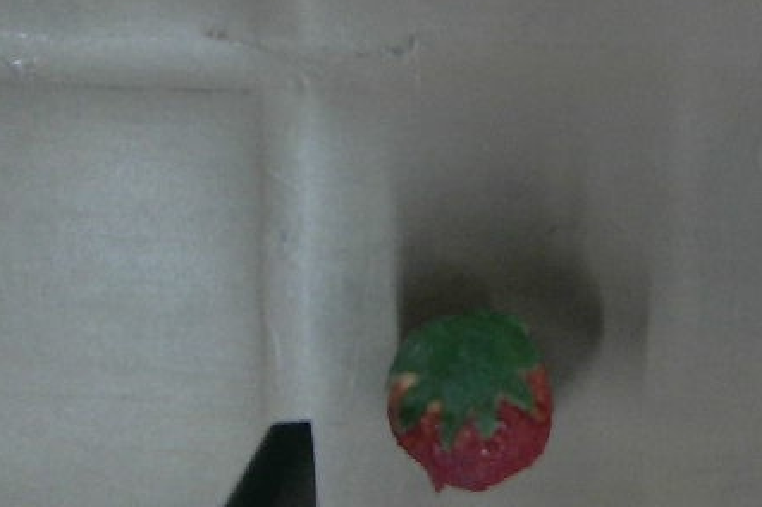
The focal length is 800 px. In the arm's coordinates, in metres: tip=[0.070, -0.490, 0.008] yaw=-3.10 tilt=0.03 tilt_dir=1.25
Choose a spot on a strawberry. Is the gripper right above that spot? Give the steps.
Strawberry: pixel (468, 401)
Going straight down, the gripper lands at: (551, 415)
Error right in the picture ≈ -0.016 m
Error up in the picture ≈ 0.016 m
Picture right, in the arm's axes = (cos(yaw), sin(yaw)) = (cos(-3.10), sin(-3.10)) = (-0.999, -0.042)
Picture up, in the arm's axes = (-sin(yaw), cos(yaw)) = (0.042, -0.999)
Move = error right * picture right + error up * picture up = -0.016 * (-0.999, -0.042) + 0.016 * (0.042, -0.999) = (0.017, -0.015) m
Target = tip + move = (0.070, -0.490) + (0.017, -0.015) = (0.087, -0.505) m
Distance to move = sqrt(0.017^2 + (-0.015)^2) = 0.023 m
Lined up (within 0.02 m)? 0.023 >= 0.02, so no
